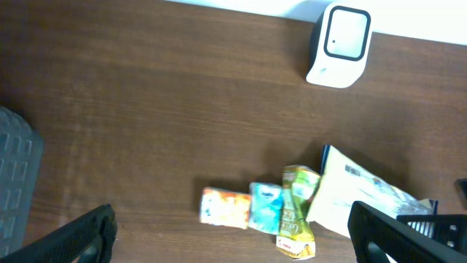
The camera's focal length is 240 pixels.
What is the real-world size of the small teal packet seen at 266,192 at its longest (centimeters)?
approximately 7.4 cm

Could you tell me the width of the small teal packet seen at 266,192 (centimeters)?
approximately 4.7 cm

